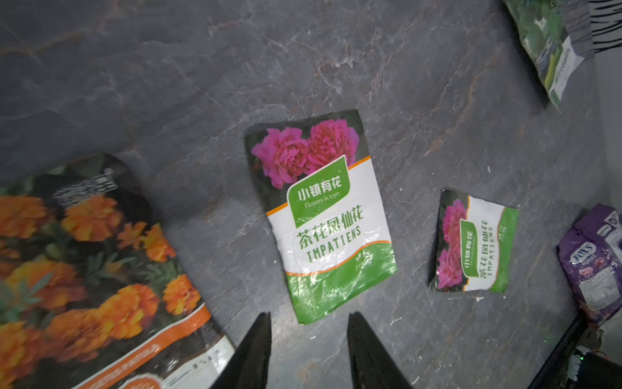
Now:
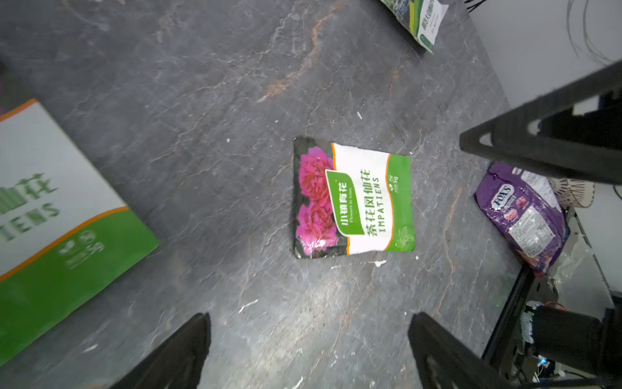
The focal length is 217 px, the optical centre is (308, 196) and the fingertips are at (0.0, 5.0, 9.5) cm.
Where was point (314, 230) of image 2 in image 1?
[449, 271]
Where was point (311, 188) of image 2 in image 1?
[451, 236]
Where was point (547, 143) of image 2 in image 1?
out of view
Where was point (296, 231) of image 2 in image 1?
[436, 269]
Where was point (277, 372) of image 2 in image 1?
[405, 370]
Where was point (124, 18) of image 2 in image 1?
[351, 81]
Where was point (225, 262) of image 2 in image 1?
[387, 287]
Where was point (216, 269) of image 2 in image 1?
[382, 291]
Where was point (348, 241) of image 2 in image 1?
[467, 281]
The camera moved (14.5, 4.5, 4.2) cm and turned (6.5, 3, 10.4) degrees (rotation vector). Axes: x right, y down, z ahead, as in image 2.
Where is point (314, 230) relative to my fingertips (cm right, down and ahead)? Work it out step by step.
Match in image 1: (449, 271)
Lens distortion: small
With the camera's turn undone = (449, 271) rotated by (-6.5, -3, -10.4) degrees = (452, 270)
Disparity in x = 452 − 314 = 138 px
Pixels from centre = 452 − 308 = 144 px
Depth = (focal length × move right − pixels from centre × move ahead) ÷ disparity = (217 × 14.5 − 144 × 4.2) ÷ 138 = (3146.5 − 604.8) ÷ 138 = 2541.7 ÷ 138 = 18.4 cm
Right of the camera ≈ 0.5 cm
Down from the camera ≈ 2.6 cm
From the fingertips = (right, down, depth) − fingertips = (0.5, 2.6, 18.4) − (0.0, 5.0, 9.5) = (0.5, -2.4, 8.9) cm
Would closing now pinch that exact spot? no
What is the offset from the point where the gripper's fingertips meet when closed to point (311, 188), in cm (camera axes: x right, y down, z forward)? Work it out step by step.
Match in image 1: (451, 236)
Lens distortion: small
With the camera's turn undone = (451, 236) rotated by (-6.5, -3, -10.4) degrees = (445, 235)
Disparity in x = 445 − 311 = 134 px
Pixels from centre = 445 − 308 = 137 px
Depth = (focal length × move right − pixels from centre × move ahead) ÷ disparity = (217 × 14.5 − 137 × 4.2) ÷ 134 = (3146.5 − 575.4) ÷ 134 = 2571.1 ÷ 134 = 19.2 cm
Right of the camera = (x − centre x) × depth ÷ focal length = (311 − 308) × 19.2 ÷ 217 = 0.3 cm
Down from the camera = (y − centre y) × depth ÷ focal length = (188 − 196) × 19.2 ÷ 217 = -0.7 cm
From the fingertips = (right, down, depth) − fingertips = (0.3, -0.7, 19.2) − (0.0, 5.0, 9.5) = (0.3, -5.7, 9.7) cm
Would closing now pinch that exact spot? no
